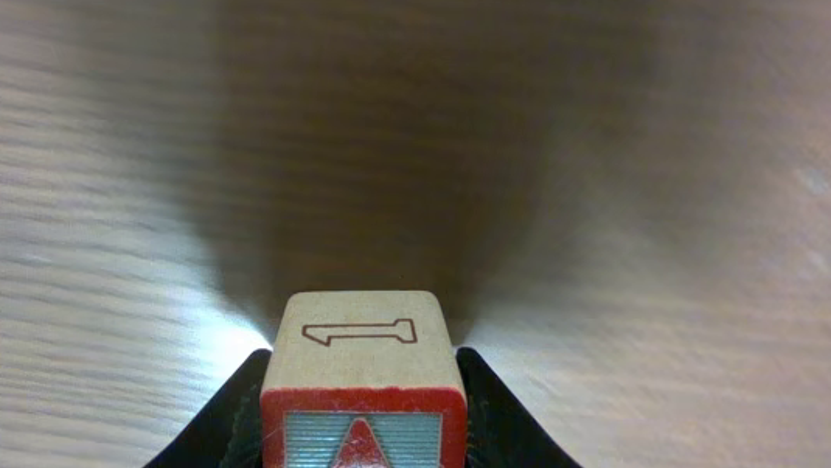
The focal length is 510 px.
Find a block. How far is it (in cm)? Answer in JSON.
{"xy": [361, 395], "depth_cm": 6.9}
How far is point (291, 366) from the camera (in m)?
0.07
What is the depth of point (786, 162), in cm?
8.8
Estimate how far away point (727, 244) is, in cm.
9.4
